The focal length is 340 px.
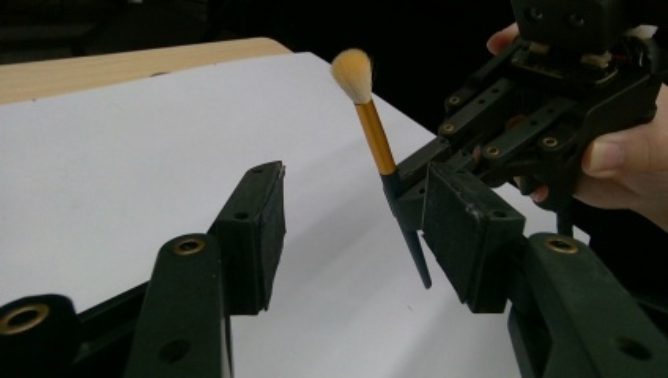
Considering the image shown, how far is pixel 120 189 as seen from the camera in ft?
0.920

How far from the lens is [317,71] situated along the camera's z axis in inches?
21.48

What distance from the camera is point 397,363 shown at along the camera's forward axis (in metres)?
0.246

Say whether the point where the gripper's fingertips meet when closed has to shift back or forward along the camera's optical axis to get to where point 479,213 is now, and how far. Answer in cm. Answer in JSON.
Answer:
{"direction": "back", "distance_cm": 3.6}

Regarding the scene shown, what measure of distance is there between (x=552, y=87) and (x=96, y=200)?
314mm

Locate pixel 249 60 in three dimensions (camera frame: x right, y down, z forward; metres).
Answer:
(-0.124, -0.190, 0.505)

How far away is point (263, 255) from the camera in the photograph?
80mm

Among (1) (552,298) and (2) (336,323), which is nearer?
(1) (552,298)

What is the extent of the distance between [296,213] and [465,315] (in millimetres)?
174

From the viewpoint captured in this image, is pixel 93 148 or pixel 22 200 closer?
pixel 22 200

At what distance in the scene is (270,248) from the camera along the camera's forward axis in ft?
0.283

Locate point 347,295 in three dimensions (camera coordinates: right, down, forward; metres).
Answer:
(0.011, 0.085, 0.275)

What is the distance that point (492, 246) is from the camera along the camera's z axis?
76 millimetres

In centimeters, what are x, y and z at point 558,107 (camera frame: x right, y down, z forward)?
(10.1, -3.6, 15.2)

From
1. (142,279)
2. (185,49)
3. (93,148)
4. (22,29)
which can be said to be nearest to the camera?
(142,279)

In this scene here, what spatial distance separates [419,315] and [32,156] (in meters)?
0.343

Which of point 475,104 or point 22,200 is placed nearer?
point 475,104

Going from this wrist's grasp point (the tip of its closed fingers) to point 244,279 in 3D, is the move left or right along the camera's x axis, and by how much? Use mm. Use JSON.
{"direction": "left", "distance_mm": 30}

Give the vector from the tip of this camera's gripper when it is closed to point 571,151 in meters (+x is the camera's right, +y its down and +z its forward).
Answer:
(0.094, -0.024, 0.035)

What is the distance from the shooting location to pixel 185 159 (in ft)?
1.069

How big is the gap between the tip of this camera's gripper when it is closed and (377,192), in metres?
0.266

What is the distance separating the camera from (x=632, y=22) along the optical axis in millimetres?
142

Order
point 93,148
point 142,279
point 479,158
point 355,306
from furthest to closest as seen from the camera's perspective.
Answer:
point 93,148 > point 355,306 > point 142,279 > point 479,158

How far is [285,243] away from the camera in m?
0.292

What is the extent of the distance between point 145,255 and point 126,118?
6.60 inches

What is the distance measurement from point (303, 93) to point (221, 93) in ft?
0.377

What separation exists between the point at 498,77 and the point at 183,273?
0.184m
